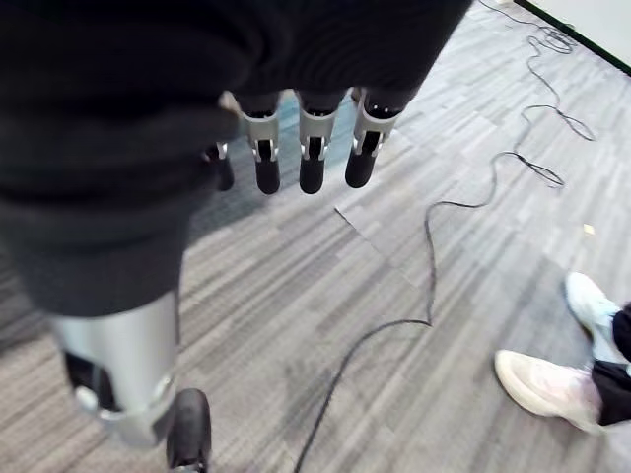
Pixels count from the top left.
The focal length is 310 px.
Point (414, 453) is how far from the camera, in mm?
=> roughly 566 mm
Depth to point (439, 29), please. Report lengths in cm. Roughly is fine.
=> roughly 6 cm
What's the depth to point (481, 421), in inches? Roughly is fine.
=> roughly 24 in
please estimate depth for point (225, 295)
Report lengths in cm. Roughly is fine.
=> roughly 63 cm
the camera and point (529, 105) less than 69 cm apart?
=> no
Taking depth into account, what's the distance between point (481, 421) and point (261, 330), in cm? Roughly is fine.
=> roughly 47 cm
